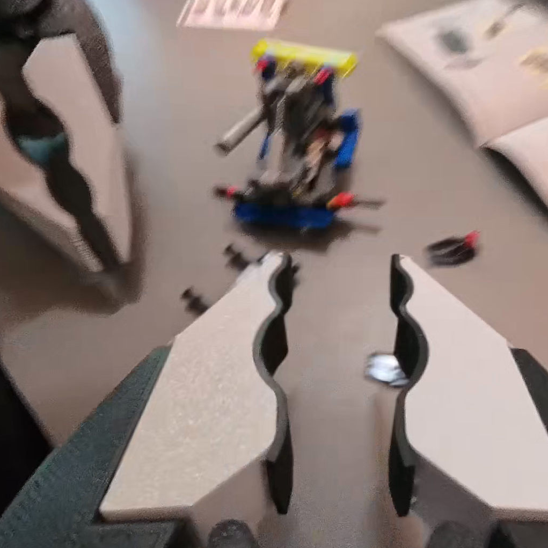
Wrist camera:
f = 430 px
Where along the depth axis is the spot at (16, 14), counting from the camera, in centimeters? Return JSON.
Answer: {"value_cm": 21.0}
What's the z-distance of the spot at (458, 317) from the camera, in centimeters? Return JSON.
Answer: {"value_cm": 9.5}
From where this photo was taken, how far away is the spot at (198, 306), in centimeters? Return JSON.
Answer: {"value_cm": 23.2}
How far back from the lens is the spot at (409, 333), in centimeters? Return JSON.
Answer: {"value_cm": 9.7}
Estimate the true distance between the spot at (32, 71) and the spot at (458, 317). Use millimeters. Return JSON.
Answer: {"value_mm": 210}
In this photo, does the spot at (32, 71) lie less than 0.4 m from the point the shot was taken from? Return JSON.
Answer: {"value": true}
